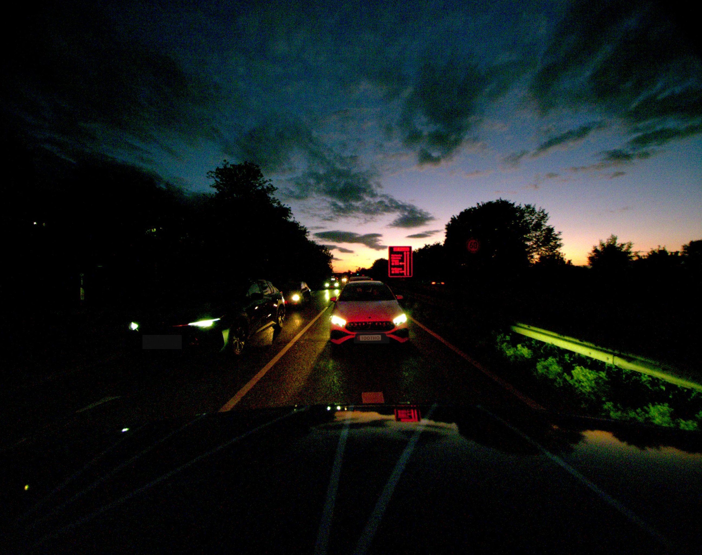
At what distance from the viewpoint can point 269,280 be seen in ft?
120

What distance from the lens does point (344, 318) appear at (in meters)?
5.38

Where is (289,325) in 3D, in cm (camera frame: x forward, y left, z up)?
(904, 232, -166)

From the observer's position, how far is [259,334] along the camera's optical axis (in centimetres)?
615

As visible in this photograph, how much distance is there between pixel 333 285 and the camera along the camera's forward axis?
122 ft

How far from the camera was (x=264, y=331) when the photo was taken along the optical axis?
6.49 meters

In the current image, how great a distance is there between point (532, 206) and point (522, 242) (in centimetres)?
537

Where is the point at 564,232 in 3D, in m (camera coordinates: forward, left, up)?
(27.69, -23.77, 5.41)

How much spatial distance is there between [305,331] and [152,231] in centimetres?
4084

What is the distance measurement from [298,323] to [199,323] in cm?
509

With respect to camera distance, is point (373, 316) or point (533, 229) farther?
point (533, 229)

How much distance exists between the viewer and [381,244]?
86.2 ft

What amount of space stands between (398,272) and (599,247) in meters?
26.5

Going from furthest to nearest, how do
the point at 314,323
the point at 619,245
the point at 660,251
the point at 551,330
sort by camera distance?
the point at 660,251
the point at 619,245
the point at 314,323
the point at 551,330

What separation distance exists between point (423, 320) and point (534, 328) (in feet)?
14.5

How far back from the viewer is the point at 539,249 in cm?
2755

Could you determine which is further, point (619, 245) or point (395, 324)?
point (619, 245)

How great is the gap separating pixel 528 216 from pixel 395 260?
1786cm

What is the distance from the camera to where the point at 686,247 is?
192 feet

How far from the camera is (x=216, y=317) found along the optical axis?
4.72 meters

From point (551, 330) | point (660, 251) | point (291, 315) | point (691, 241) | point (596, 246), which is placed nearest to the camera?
point (551, 330)

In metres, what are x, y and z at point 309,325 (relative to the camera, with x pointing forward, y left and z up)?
(8.96, 1.57, -1.64)

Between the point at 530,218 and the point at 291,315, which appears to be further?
the point at 530,218
